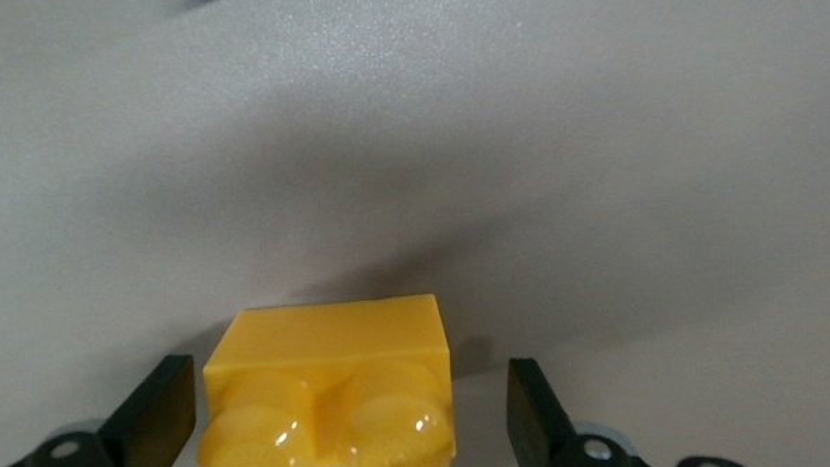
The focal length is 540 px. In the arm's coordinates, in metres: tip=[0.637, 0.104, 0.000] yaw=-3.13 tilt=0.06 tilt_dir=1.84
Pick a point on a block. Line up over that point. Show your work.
Block: pixel (327, 397)
Where the gripper would land: (353, 370)
Offset right in the picture ≈ -0.005 m
Offset up in the picture ≈ 0.009 m (as if seen from straight overhead; perspective puts the point's pixel below the landing spot)
Picture right, in the arm's axes = (cos(yaw), sin(yaw)) = (cos(-3.13), sin(-3.13)) = (-1.000, -0.012)
Picture up, in the arm's axes = (-sin(yaw), cos(yaw)) = (0.012, -1.000)
Move = offset right × picture right + offset up × picture up = -0.005 × (-1.000, -0.012) + 0.009 × (0.012, -1.000) = (0.005, -0.009) m
Target = tip + move = (0.637, 0.104) + (0.005, -0.009) = (0.642, 0.095) m
Distance to move = √(0.005² + (-0.009)²) = 0.010 m
Lined up before moving (within 0.02 m)? 0.010 < 0.02, so yes
